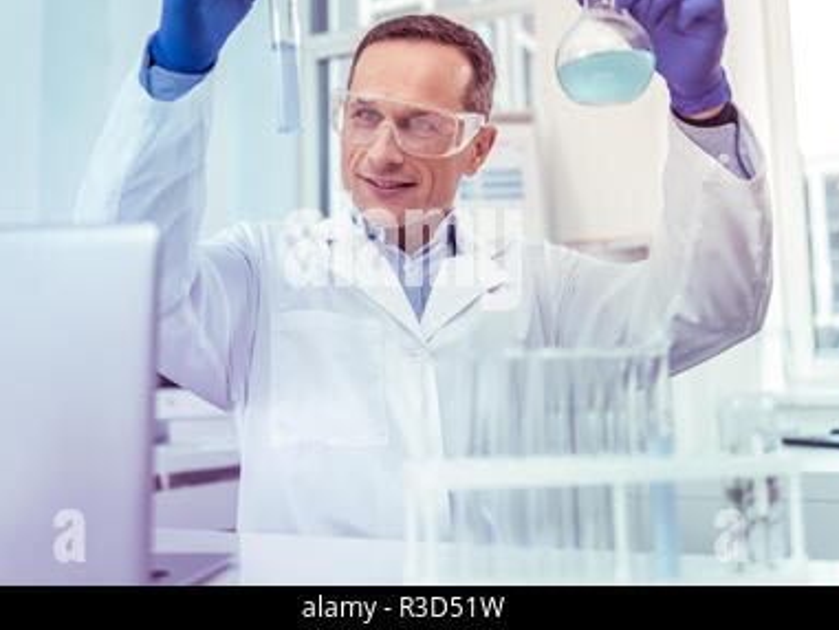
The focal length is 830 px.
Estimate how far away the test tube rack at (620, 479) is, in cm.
60.0
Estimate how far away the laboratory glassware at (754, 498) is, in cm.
63.5
